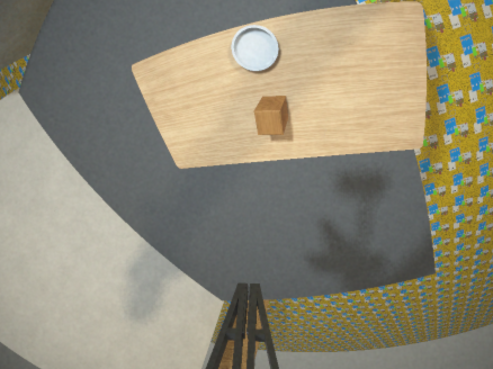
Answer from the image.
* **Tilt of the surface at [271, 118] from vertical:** 90°
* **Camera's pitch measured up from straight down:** 45°
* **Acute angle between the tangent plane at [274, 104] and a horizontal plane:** 90°
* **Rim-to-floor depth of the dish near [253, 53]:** 0.8 centimeters
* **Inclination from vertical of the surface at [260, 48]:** 90°
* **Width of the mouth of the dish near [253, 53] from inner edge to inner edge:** 5.3 centimeters
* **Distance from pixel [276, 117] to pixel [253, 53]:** 9.0 centimeters
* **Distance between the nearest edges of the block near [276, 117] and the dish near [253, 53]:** 4.0 centimeters
